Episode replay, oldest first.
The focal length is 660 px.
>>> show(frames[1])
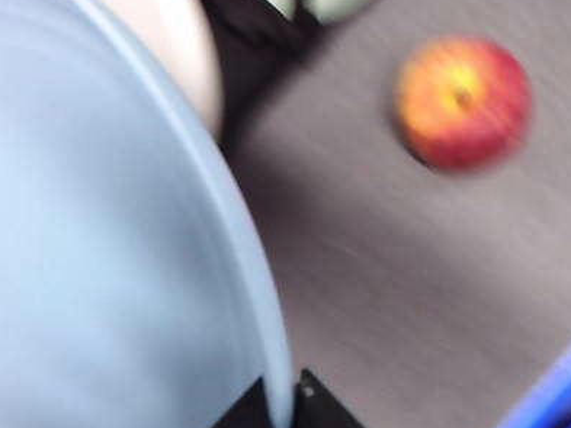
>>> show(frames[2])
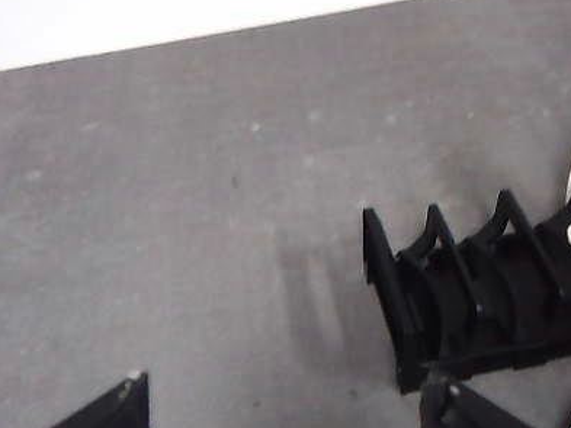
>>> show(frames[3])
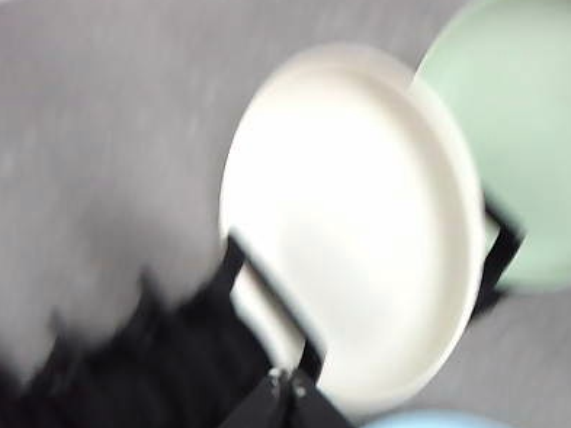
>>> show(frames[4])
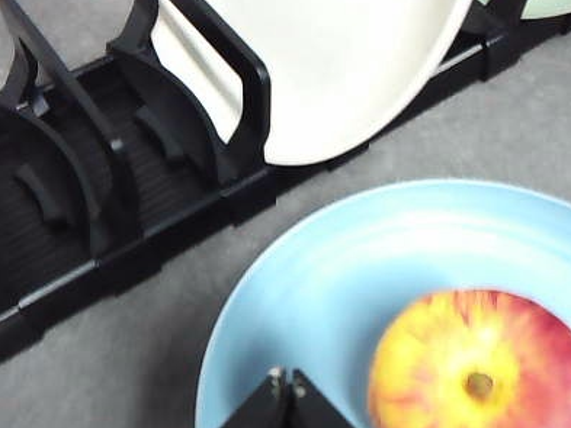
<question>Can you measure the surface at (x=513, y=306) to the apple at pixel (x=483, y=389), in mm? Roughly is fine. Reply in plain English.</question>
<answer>The distance of the surface at (x=513, y=306) from the apple at pixel (x=483, y=389) is about 34 mm.</answer>
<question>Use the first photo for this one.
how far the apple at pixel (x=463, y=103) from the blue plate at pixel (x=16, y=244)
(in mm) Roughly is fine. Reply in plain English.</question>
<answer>Between the apple at pixel (x=463, y=103) and the blue plate at pixel (x=16, y=244), the distance is 267 mm.</answer>
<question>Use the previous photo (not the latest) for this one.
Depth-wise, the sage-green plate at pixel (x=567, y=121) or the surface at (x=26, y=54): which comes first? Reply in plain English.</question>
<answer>Comparing how far the sage-green plate at pixel (x=567, y=121) and the surface at (x=26, y=54) are from the camera, the nearer is the sage-green plate at pixel (x=567, y=121).</answer>
